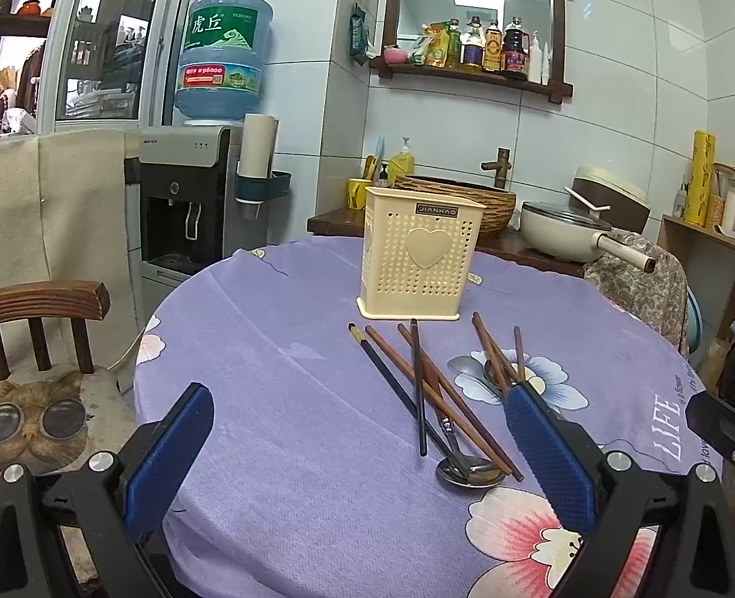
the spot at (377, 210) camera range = 39.8 cm
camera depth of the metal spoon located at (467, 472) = 22.3 cm
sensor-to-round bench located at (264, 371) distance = 31.8 cm
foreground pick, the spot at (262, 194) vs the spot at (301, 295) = The spot at (301, 295)
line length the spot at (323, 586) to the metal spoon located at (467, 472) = 12.4 cm
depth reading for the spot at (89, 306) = 37.2 cm
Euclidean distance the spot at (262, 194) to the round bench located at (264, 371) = 68.1 cm
